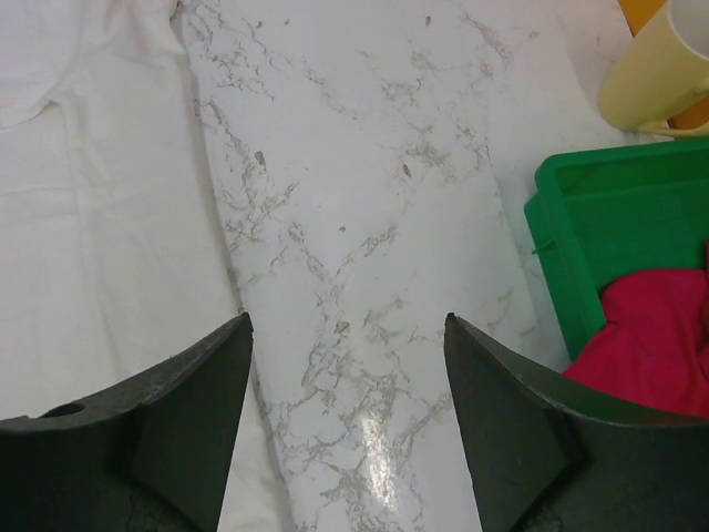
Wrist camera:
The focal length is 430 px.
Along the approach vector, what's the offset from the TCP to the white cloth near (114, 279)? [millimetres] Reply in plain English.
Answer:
The fingertips would draw level with the white cloth after a forward move of 127 millimeters.
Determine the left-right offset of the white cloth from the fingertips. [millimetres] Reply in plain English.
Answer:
Lining my fingers up with the white cloth takes a sideways move of 179 millimeters left.
